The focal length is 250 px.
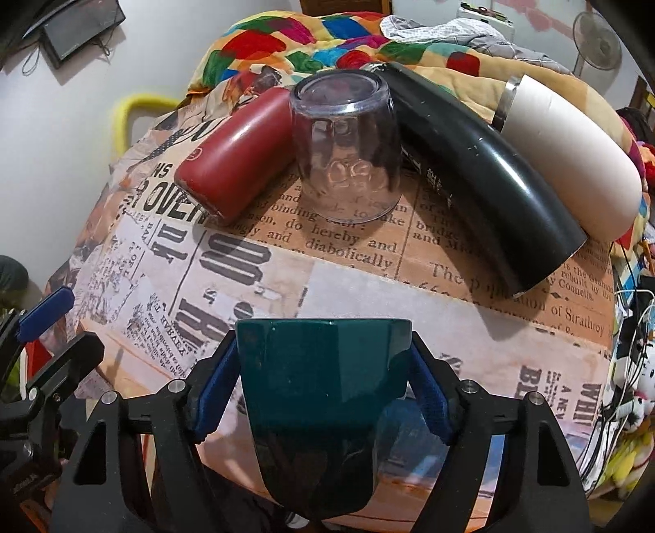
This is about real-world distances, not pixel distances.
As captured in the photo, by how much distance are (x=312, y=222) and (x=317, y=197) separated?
0.79 inches

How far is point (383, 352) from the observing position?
0.266 feet

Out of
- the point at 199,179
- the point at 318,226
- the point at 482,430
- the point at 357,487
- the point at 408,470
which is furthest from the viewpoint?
the point at 318,226

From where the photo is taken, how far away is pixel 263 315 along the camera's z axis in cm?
15.4

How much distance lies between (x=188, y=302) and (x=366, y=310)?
126 millimetres

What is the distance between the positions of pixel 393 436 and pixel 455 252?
11.6 centimetres

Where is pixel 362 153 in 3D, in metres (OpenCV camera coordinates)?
(0.022, -0.061, 0.120)

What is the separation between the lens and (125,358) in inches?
6.41

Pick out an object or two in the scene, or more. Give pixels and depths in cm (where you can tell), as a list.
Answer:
- black flask (487, 181): 10.1 cm
- red flask (233, 160): 14.5 cm
- newspaper-print cloth (352, 283): 15.1 cm
- dark teal cup (324, 381): 7.8 cm
- white flask (573, 156)
- clear glass (346, 152)

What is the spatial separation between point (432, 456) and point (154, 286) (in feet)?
0.778

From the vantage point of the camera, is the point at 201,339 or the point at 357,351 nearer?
the point at 357,351

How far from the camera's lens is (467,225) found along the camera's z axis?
0.414 feet

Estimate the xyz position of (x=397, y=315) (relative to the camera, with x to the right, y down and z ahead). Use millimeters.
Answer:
(44, 25, 138)

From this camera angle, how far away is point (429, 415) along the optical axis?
0.072 m

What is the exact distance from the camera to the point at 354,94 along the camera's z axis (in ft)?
0.336

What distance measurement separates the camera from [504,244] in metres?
0.101

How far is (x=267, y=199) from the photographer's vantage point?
0.188m

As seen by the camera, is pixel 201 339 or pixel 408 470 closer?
pixel 408 470
